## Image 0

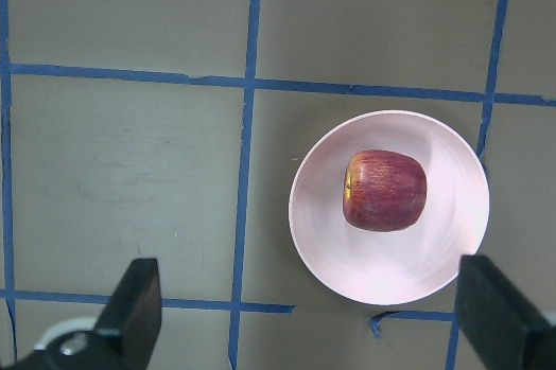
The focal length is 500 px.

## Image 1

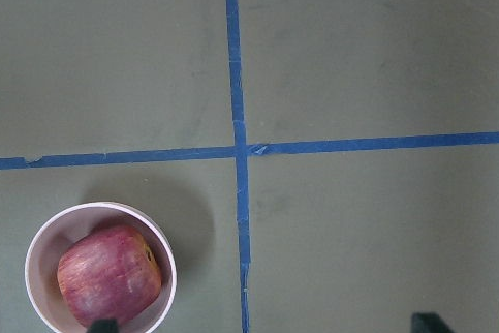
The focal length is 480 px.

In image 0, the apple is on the right.
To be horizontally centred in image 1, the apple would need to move right.
